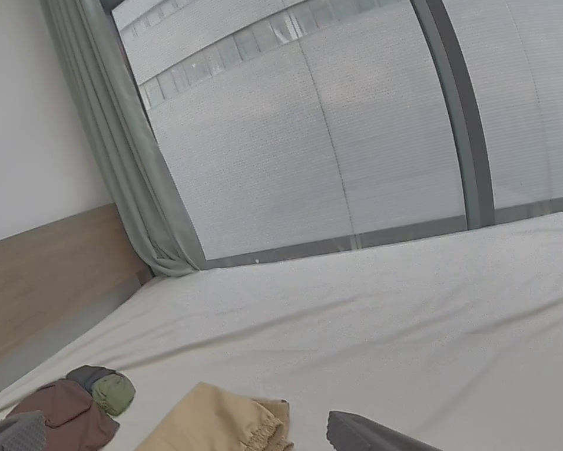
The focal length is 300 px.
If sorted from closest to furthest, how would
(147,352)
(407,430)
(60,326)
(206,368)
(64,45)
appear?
(407,430)
(206,368)
(147,352)
(60,326)
(64,45)

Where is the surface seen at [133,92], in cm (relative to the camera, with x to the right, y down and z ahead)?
(-69.1, -68.3, 134.2)

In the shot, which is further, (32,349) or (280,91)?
(280,91)

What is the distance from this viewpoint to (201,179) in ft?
4.942

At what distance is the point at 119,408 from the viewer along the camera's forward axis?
0.540 m

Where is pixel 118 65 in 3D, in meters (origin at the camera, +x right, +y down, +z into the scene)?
(-0.751, -0.828, 1.294)

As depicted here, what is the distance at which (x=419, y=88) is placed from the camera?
1.252m

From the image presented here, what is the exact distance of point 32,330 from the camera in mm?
835

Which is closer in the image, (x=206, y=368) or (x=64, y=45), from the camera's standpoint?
(x=206, y=368)

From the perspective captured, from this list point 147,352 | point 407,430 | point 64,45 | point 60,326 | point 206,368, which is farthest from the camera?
point 64,45

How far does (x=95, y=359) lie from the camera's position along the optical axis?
2.566 ft

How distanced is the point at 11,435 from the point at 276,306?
0.929 meters

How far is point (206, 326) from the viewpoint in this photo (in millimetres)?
893

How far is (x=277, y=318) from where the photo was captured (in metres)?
0.846

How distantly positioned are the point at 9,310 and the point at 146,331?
1.758 ft

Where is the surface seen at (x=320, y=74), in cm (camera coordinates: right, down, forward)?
(19.1, -64.6, 130.6)

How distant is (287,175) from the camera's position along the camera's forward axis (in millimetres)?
1437

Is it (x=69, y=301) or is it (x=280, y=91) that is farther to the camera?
(x=280, y=91)

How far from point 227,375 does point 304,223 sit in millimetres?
928

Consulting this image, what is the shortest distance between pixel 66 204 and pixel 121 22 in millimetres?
1075

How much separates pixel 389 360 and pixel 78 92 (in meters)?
1.755

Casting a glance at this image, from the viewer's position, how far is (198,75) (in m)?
1.389

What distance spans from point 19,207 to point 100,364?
768 mm
